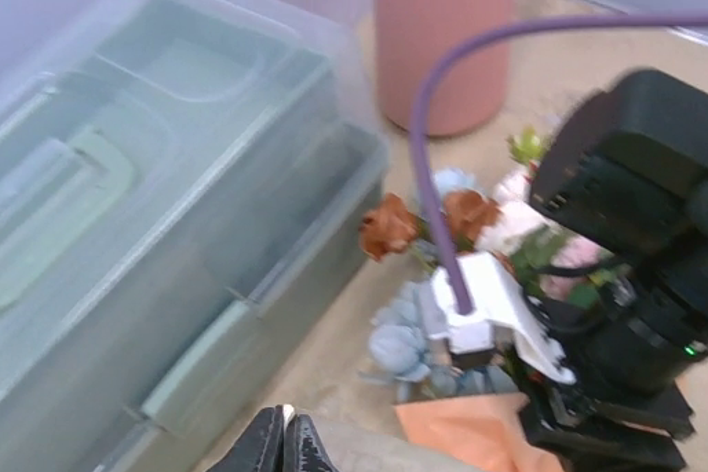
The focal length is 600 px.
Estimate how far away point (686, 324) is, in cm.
27.0
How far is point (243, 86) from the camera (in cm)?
34.7
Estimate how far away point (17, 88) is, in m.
0.375
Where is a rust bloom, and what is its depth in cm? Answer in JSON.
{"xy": [391, 224], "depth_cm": 41.7}
